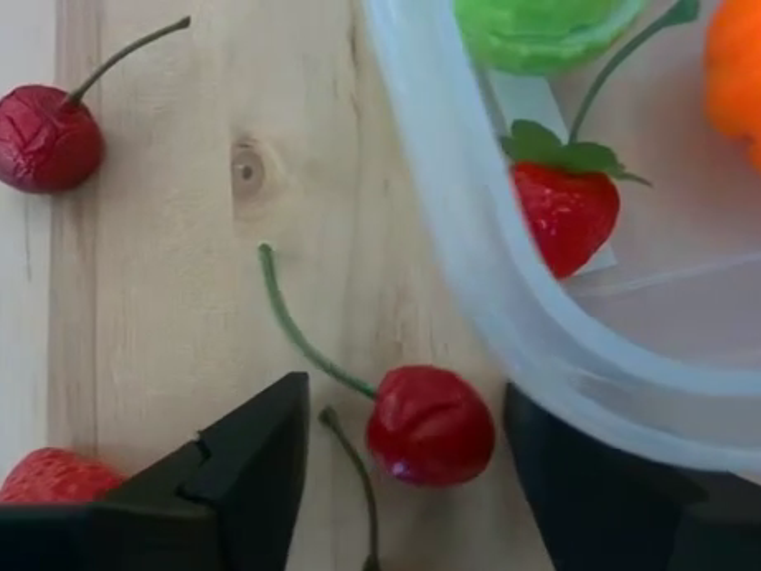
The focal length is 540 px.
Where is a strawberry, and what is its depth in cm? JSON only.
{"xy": [56, 477], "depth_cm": 10.4}
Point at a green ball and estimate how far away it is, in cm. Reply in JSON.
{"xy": [527, 35], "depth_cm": 8.9}
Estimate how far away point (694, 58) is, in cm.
12.1
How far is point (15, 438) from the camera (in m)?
0.116
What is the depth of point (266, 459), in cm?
7.3
